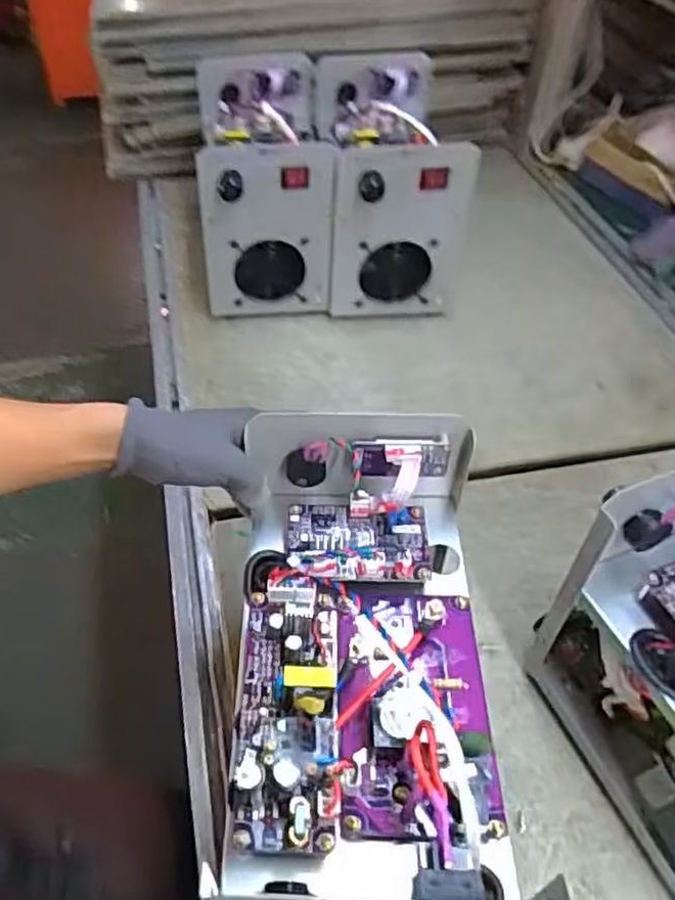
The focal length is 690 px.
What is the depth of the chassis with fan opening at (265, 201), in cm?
89.9
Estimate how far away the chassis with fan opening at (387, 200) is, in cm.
88.2
